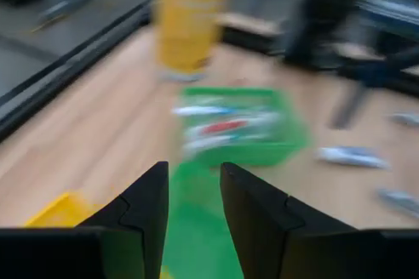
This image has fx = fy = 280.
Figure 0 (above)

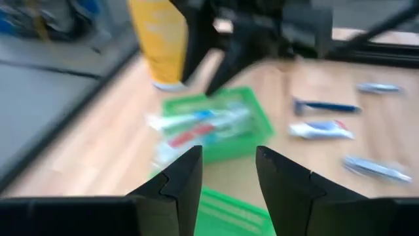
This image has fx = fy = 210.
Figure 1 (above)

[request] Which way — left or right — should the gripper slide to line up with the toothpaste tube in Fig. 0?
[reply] Right
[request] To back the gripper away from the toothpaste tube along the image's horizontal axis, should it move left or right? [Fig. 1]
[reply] Left
